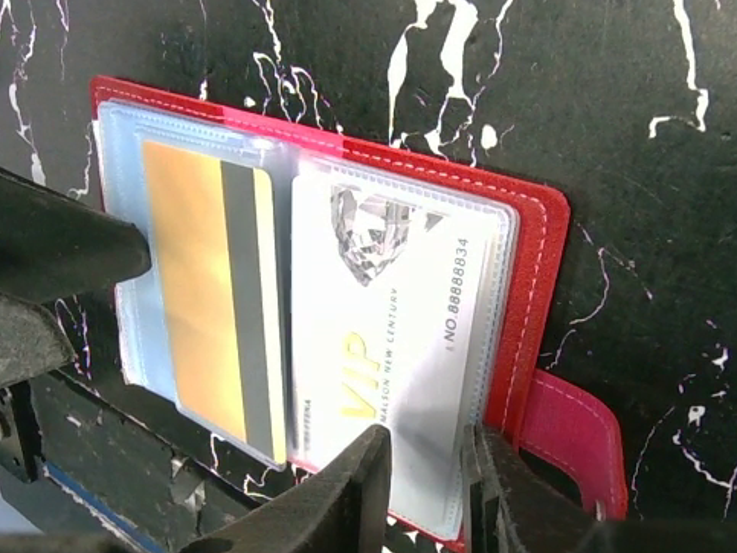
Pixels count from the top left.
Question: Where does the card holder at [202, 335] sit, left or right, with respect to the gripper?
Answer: Left

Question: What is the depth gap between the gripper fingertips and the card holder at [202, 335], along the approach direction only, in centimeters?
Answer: 4.6 centimeters

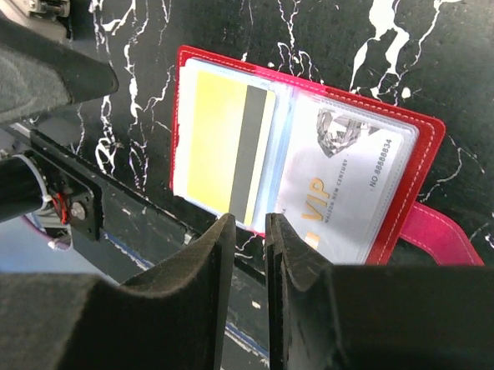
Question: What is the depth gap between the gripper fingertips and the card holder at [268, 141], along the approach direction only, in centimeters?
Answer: 5.1 centimeters

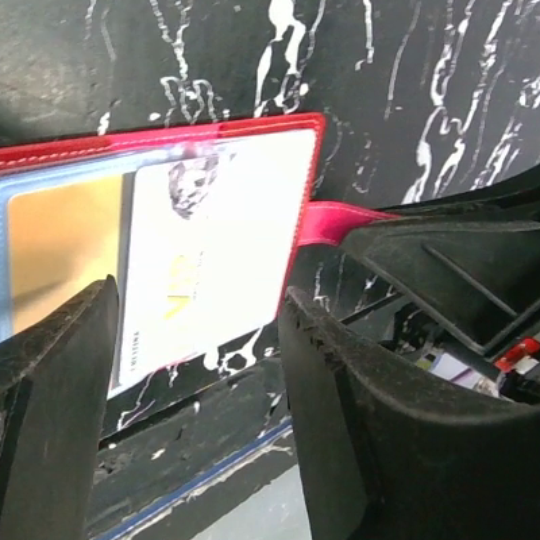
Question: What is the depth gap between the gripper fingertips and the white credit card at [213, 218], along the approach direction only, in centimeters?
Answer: 4.5 centimeters

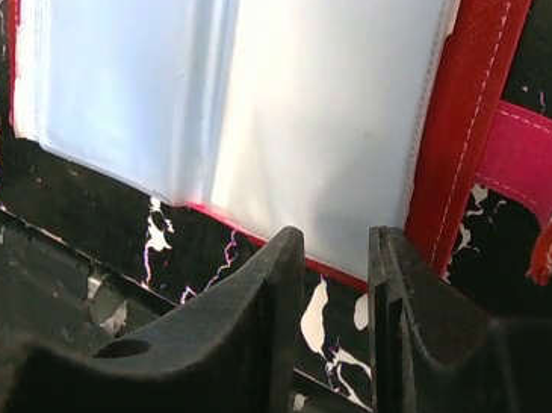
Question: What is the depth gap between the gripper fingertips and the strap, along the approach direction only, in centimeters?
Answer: 0.6 centimeters

